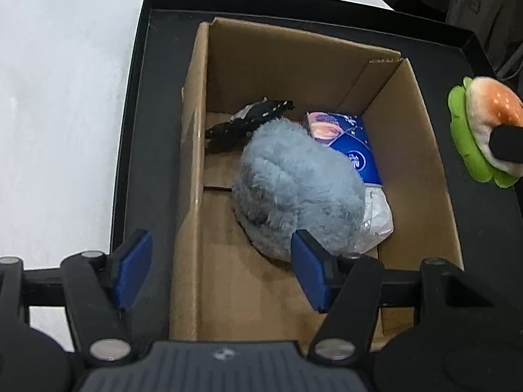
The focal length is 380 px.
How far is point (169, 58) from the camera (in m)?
0.357
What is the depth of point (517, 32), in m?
0.592
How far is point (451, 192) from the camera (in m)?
0.324
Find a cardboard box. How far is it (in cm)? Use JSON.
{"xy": [228, 294], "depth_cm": 24.5}
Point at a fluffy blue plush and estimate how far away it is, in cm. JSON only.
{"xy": [292, 182], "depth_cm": 21.5}
